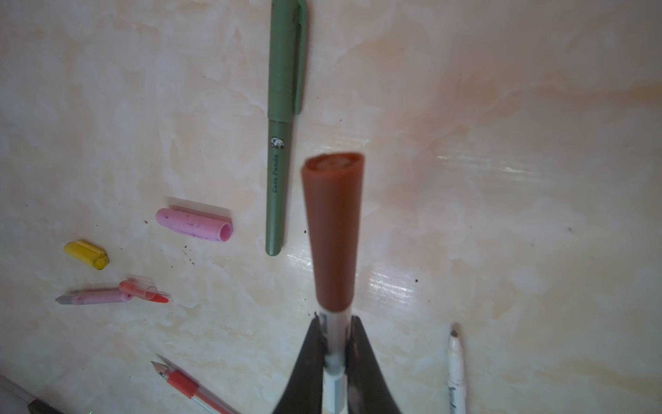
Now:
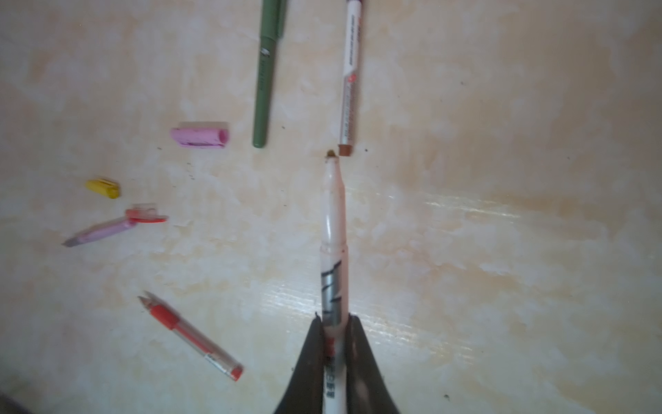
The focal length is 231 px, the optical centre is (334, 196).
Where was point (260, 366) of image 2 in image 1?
out of view
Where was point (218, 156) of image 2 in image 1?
[222, 246]
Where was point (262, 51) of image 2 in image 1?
[273, 140]
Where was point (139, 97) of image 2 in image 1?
[108, 155]
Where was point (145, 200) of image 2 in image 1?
[139, 273]
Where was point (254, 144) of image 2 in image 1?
[267, 251]
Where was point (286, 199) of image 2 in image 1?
[310, 308]
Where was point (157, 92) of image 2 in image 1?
[129, 153]
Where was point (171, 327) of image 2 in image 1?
[190, 395]
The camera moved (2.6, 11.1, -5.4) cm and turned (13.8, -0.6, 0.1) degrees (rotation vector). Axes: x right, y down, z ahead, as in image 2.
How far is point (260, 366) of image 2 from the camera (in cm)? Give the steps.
In image 1: out of view, so can't triangulate
Estimated depth ~ 21.4 cm
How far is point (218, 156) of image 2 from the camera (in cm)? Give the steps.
In image 1: (222, 246)
Lens distortion: small
Without the rotation = (222, 246) rotated by (-13.8, 0.6, -0.1) degrees = (216, 308)
Disparity in y = 308 - 156 = 152 px
Pixels from centre = 308 - 196 = 112 px
Depth = (focal length * move down - pixels from centre * move ahead) / disparity = (231 * 11.1 - 112 * (-5.4)) / 152 = (2564.1 - (-604.8)) / 152 = 3168.9 / 152 = 20.8 cm
